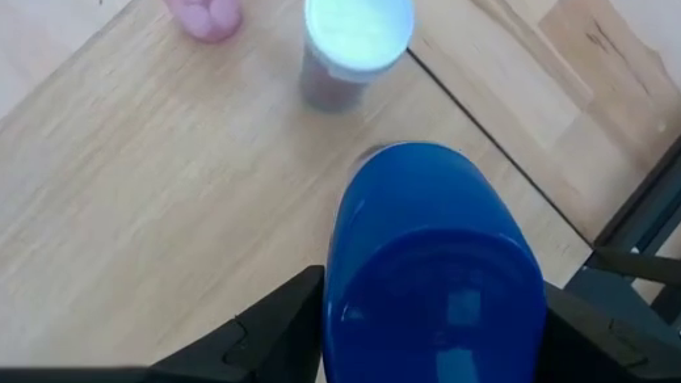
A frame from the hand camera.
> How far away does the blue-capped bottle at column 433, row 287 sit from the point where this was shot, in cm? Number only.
7
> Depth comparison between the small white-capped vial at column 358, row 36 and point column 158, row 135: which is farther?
point column 158, row 135
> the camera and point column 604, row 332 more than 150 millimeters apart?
nope
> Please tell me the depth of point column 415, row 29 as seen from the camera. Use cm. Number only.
21
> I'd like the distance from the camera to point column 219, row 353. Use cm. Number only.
6
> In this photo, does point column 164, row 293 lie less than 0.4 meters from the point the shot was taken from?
yep
